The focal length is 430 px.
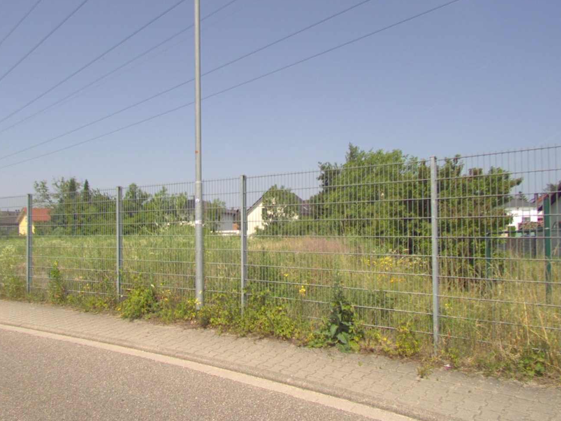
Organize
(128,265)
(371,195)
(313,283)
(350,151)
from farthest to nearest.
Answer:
(350,151) → (371,195) → (128,265) → (313,283)

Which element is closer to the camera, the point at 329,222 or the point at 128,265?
the point at 128,265

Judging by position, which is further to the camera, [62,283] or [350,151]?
[350,151]

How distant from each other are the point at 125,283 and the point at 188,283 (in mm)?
1118

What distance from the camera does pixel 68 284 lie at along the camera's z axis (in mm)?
8665

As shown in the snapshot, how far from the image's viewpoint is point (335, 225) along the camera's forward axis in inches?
1180

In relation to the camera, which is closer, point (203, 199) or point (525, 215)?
point (525, 215)

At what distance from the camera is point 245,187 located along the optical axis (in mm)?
6094

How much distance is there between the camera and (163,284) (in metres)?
7.18

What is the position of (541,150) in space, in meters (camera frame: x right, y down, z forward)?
(2.36, -0.53, 4.33)

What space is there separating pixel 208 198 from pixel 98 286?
3.86 m

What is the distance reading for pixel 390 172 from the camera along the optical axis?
29.4 metres

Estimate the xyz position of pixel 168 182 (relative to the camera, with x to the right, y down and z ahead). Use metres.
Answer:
(-1.80, -0.44, 6.80)

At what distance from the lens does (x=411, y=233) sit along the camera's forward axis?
12.9 m

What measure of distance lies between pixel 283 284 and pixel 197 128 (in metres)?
2.55

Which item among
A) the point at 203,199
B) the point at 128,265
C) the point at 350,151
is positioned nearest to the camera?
the point at 203,199

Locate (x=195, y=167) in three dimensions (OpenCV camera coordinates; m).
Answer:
(-1.24, -0.61, 6.25)

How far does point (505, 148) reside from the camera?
4.52 meters

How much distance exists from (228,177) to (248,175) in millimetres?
282

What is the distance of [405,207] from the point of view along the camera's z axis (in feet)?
43.4

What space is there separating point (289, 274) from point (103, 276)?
13.5ft

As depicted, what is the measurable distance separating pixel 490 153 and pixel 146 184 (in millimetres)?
4871

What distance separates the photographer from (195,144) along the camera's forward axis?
247 inches
